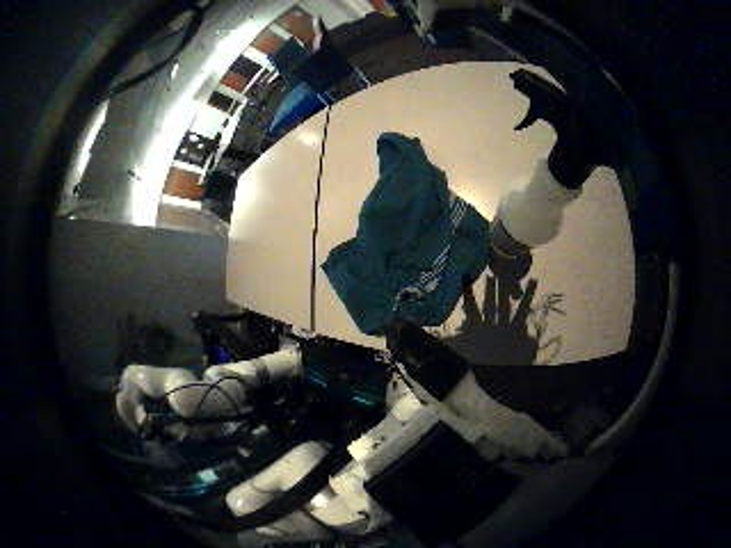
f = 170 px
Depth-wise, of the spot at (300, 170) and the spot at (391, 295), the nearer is the spot at (391, 295).
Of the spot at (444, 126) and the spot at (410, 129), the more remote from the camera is the spot at (410, 129).
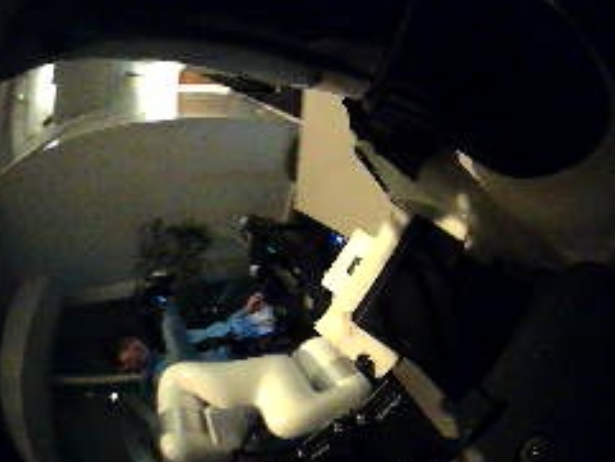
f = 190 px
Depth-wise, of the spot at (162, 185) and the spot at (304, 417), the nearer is the spot at (304, 417).
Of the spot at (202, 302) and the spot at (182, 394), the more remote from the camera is the spot at (202, 302).
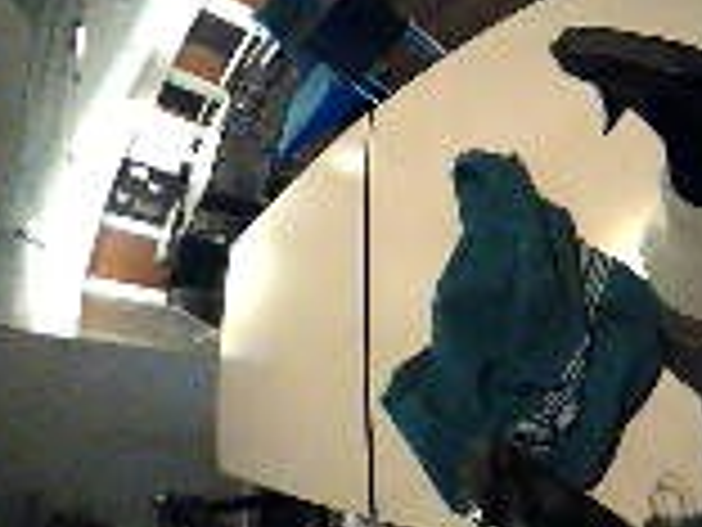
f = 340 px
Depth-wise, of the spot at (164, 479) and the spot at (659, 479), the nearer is the spot at (659, 479).
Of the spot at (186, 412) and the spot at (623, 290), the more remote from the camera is the spot at (186, 412).
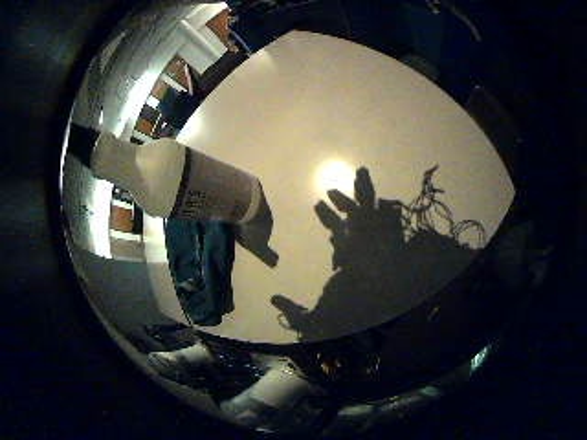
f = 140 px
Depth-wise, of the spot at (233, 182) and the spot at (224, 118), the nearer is the spot at (233, 182).
